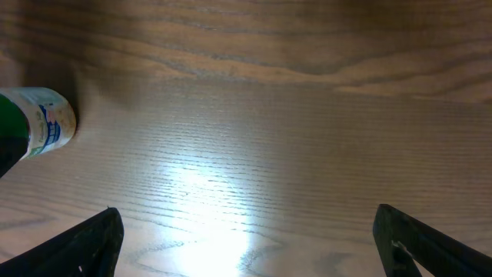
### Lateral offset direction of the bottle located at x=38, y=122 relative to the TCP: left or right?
Left

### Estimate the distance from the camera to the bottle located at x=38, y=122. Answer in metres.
0.216 m

